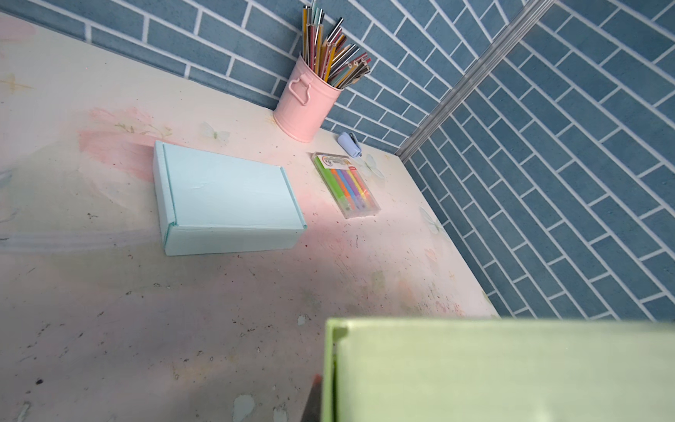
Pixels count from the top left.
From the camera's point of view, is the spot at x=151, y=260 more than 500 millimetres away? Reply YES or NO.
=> NO
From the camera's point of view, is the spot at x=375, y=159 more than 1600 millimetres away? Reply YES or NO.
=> NO
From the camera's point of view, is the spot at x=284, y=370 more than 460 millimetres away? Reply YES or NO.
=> NO
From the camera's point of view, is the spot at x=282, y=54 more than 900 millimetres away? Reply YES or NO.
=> NO
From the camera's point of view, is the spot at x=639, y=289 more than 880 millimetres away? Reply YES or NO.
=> NO
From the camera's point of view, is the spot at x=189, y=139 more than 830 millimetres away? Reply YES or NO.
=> NO
